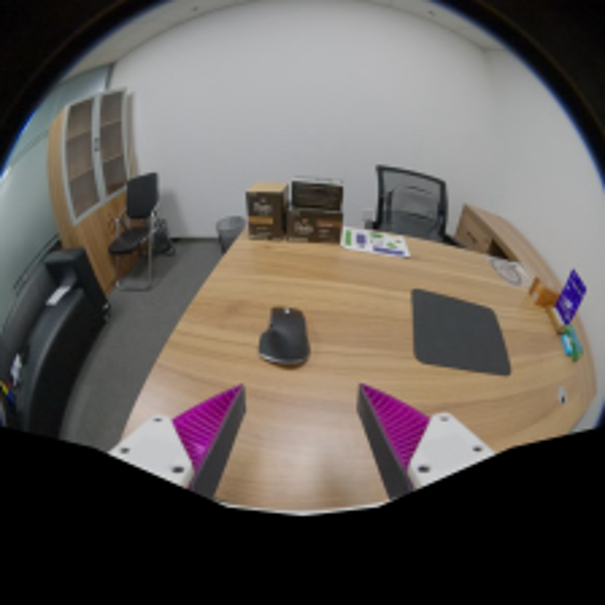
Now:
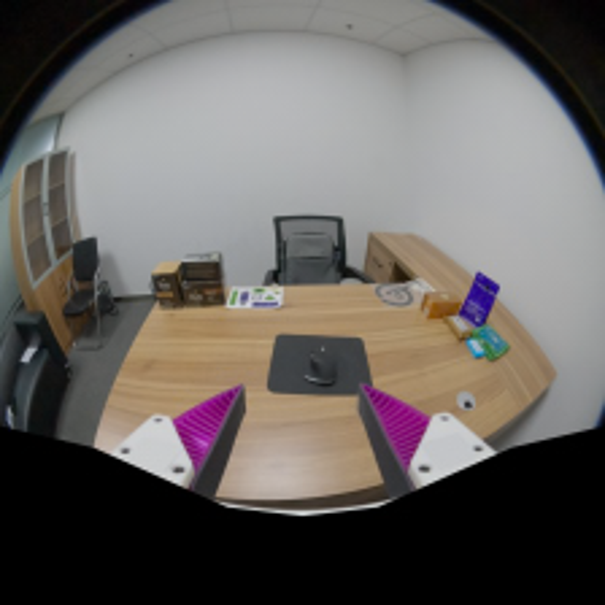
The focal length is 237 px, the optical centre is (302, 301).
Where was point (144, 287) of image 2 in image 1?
[209, 228]
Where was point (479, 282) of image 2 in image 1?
[572, 279]
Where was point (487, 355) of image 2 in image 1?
[573, 354]
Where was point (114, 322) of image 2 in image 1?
[169, 263]
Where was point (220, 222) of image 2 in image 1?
[304, 167]
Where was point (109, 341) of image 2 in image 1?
[160, 283]
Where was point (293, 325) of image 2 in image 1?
[425, 281]
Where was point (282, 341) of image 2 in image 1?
[419, 298]
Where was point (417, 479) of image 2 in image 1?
on the gripper
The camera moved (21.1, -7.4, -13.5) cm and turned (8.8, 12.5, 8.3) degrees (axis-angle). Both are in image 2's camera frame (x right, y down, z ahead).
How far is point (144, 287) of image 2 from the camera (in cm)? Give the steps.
Same point in image 1: (209, 228)
Lens distortion: too large to triangulate
Depth ≈ 197.3 cm
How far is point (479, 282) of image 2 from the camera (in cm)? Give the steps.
Same point in image 1: (572, 279)
Lens distortion: too large to triangulate
Depth ≈ 72.3 cm
